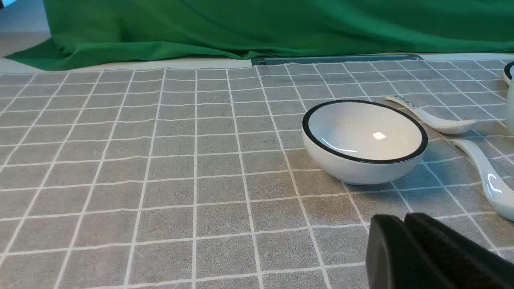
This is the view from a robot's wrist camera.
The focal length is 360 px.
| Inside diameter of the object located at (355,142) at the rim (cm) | 10.2 centimeters |
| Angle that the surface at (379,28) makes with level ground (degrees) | 65 degrees |
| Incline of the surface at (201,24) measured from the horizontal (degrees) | 88 degrees |
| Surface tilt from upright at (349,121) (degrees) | 35 degrees |
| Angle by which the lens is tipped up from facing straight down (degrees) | 56 degrees |
